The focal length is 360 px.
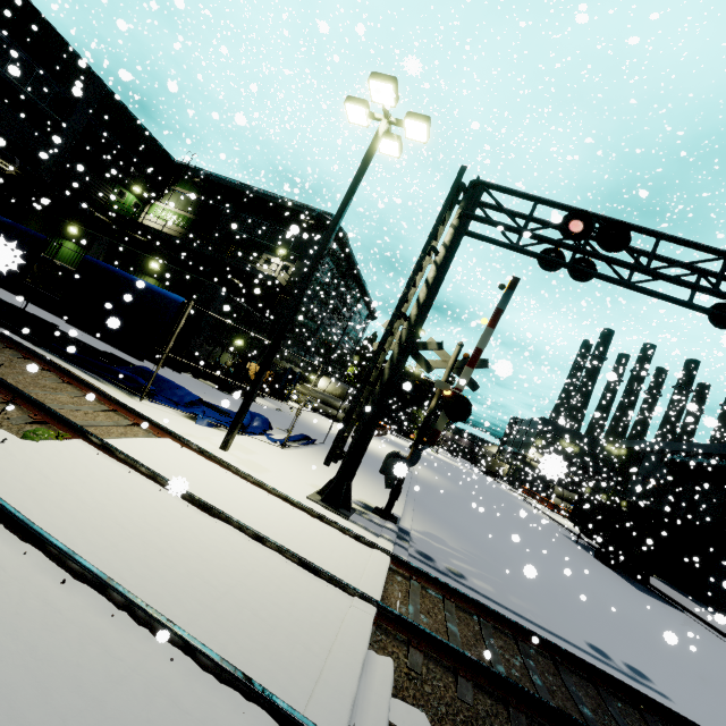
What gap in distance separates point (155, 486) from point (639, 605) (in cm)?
1940

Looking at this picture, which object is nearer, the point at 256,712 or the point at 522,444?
the point at 256,712

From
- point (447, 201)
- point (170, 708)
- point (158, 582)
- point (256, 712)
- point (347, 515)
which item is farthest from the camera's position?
point (447, 201)

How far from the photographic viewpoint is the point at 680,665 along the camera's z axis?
31.8ft

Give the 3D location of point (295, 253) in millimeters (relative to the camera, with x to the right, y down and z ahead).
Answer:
(-5343, -8665, 28734)

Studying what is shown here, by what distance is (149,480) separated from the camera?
5637 mm

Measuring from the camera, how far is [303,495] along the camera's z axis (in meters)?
8.36

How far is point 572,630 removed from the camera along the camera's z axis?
337 inches

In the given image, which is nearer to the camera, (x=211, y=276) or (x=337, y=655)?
(x=337, y=655)

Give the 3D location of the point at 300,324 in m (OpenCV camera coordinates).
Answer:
(-5.51, -3.33, 31.80)

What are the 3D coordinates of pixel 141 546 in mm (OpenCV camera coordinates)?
(-2468, 2038, 4039)

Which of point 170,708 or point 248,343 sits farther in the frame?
point 248,343

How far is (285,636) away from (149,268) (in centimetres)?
2250

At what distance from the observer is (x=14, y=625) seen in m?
2.59

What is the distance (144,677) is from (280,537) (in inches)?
127

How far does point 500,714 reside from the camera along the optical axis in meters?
4.31

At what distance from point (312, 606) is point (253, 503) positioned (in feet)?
8.70

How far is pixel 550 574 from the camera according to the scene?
13242 mm

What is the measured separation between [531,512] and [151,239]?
1656 inches

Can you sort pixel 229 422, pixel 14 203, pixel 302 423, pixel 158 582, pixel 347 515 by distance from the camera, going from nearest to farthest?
pixel 158 582 → pixel 347 515 → pixel 229 422 → pixel 302 423 → pixel 14 203

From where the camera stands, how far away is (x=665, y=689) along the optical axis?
7.65 meters

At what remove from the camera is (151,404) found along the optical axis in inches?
419

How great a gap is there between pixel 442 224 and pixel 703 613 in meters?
25.7
